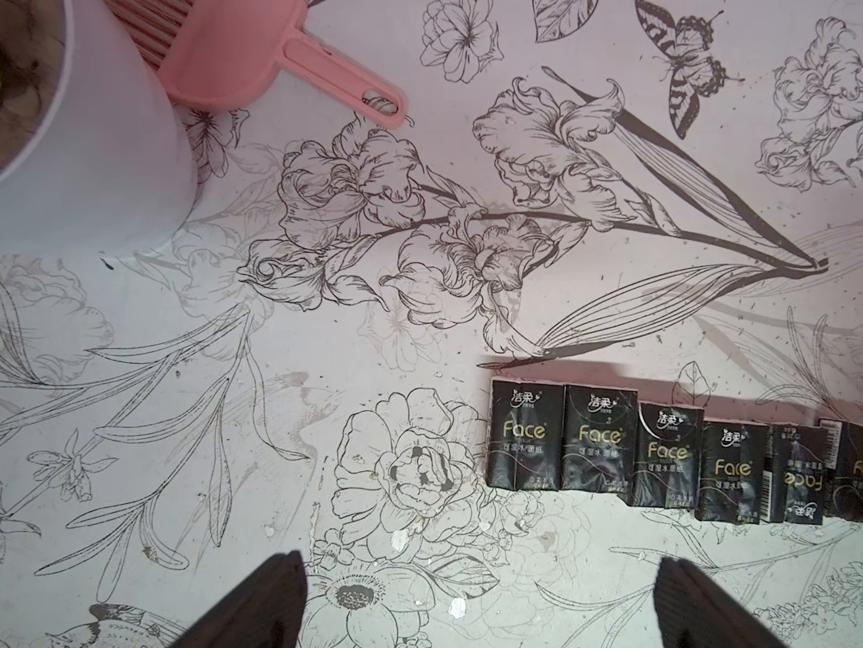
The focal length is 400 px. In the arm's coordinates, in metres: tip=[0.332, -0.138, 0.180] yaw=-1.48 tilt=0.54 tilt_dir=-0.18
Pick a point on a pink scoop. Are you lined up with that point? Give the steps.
Pink scoop: at (251, 55)
Spot straight below the gripper: (446, 448)
Error right in the picture ≈ -0.118 m
Error up in the picture ≈ 0.227 m
Picture right, in the arm's axes = (cos(yaw), sin(yaw)) = (cos(-1.48), sin(-1.48)) = (0.091, -0.996)
Picture up, in the arm's axes = (-sin(yaw), cos(yaw)) = (0.996, 0.091)
Move = error right × picture right + error up × picture up = -0.118 × (0.091, -0.996) + 0.227 × (0.996, 0.091) = (0.215, 0.138) m
Target = tip + move = (0.332, -0.138) + (0.215, 0.138) = (0.547, 0.000) m
Distance to move = √(0.215² + 0.138²) = 0.255 m
Lined up (within 0.02 m)? 0.255 ≥ 0.02, so no
